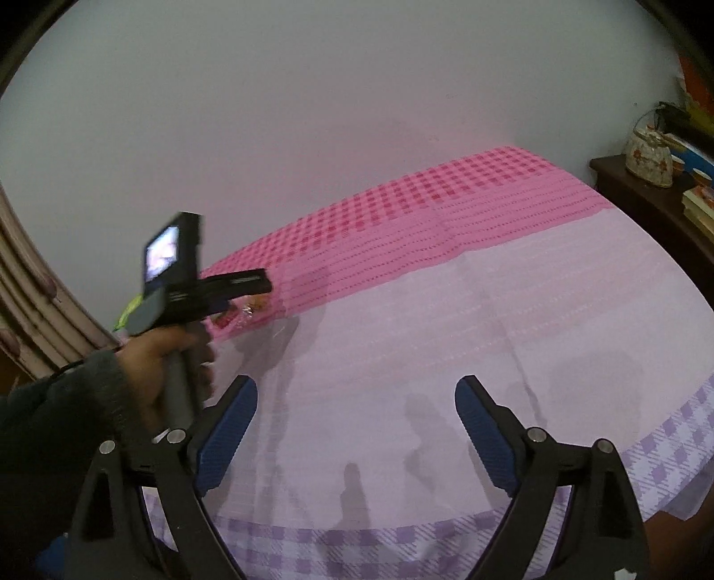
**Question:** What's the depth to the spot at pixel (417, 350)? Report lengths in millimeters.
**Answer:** Estimated at 228 millimeters.

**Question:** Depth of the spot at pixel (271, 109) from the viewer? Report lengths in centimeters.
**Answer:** About 39.5 centimeters.

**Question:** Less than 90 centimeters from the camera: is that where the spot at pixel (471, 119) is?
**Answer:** yes

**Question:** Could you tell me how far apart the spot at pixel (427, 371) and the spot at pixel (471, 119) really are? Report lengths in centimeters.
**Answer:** 48.1 centimeters or so.

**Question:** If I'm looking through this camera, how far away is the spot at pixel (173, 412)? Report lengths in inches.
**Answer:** It's about 6.7 inches away.

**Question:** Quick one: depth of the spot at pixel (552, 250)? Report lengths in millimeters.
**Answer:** Around 229 millimeters.

